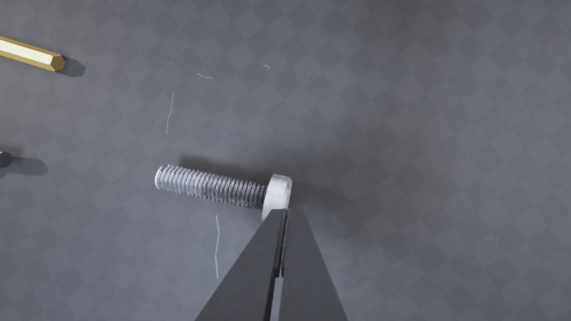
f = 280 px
### how far ahead of the gripper tips is the bolt at pixel x=226, y=188 along its axis
I need it in m.
0.015

### Looking at the image, is the driver bit situated on the gripper's left or right?
left

### How far are the pincers' tips from the surface at x=524, y=190? I need it in m.
0.114

### How much should the claw move across and up or down to aim at the bolt at pixel x=226, y=188? I need it in m. Positive means right and down.
-0.028, -0.002

